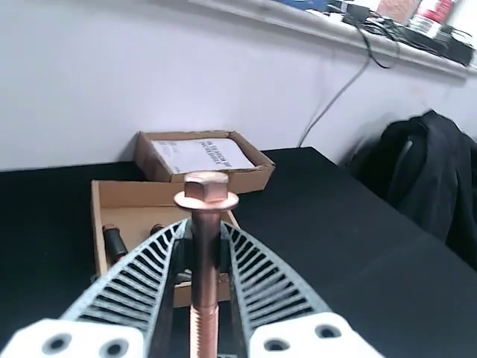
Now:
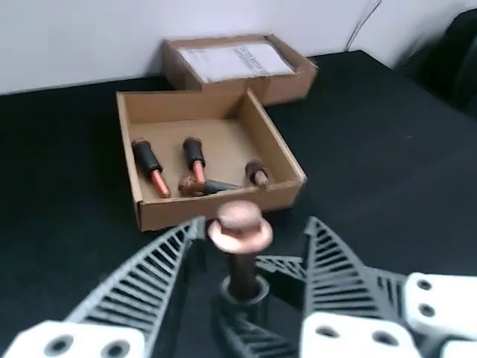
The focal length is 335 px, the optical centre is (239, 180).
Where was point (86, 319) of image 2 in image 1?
on the gripper
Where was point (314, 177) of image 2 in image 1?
hidden
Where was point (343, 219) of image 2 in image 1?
hidden
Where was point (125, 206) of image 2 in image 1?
hidden
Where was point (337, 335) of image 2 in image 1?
on the gripper
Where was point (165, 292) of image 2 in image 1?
on the gripper
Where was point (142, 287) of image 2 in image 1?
on the gripper
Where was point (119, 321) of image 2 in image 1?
on the gripper
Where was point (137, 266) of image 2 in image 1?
on the gripper
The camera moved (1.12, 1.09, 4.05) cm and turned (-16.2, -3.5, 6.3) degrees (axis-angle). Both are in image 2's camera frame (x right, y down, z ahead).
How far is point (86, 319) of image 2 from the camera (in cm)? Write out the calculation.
Same point in image 1: it moves with the camera, so can't triangulate
Depth ~ 8.5 cm
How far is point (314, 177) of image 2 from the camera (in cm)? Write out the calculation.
Same point in image 1: hidden, so can't triangulate
Depth ~ 36.2 cm
